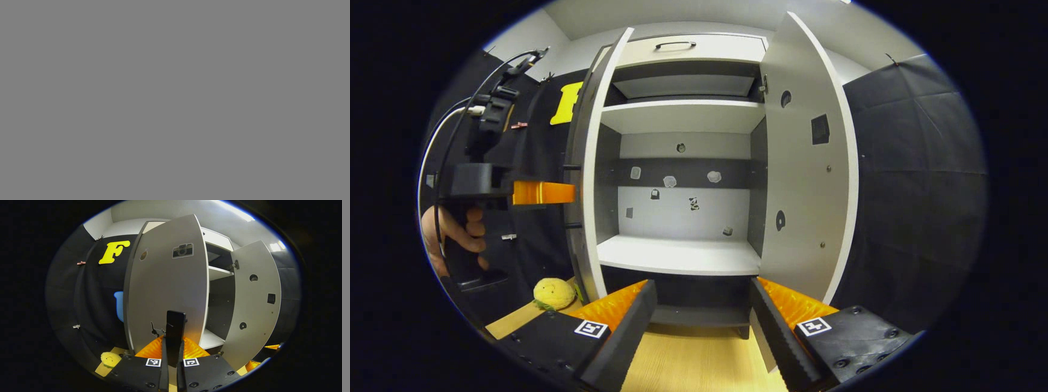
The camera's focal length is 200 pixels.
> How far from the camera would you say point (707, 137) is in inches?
About 27.1 in.
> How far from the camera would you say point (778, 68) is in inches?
About 11.1 in.
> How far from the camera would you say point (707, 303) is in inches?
About 20.6 in.
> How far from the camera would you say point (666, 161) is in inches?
About 27.5 in.
